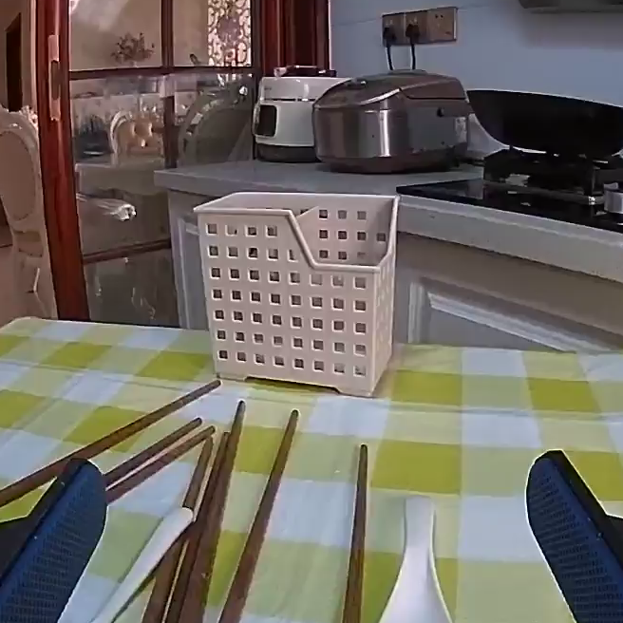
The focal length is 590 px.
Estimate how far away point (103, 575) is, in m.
0.272
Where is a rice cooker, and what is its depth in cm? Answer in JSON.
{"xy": [286, 95], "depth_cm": 139.4}
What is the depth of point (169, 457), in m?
0.379
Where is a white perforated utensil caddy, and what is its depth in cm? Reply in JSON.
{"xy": [296, 271], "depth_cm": 44.1}
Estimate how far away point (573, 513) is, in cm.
9.3
